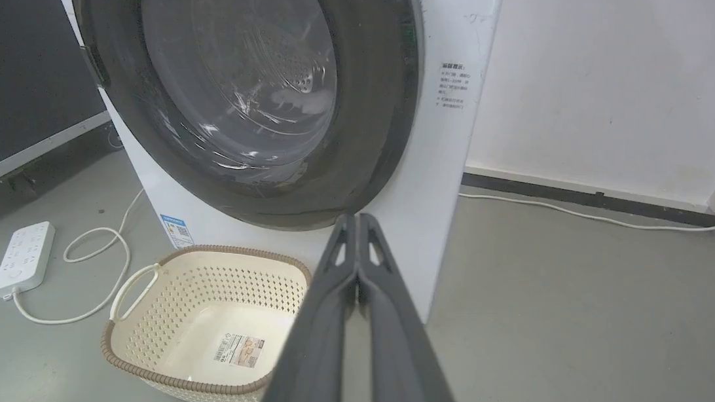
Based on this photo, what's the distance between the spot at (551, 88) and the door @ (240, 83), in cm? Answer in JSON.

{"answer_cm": 73.2}

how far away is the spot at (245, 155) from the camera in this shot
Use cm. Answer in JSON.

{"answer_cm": 51.4}

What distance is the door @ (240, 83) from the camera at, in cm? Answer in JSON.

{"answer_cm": 47.8}

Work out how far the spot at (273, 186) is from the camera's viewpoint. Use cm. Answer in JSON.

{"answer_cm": 46.7}

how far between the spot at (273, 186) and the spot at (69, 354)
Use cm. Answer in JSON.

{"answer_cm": 56.0}

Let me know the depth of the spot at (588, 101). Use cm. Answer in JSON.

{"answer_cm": 78.0}

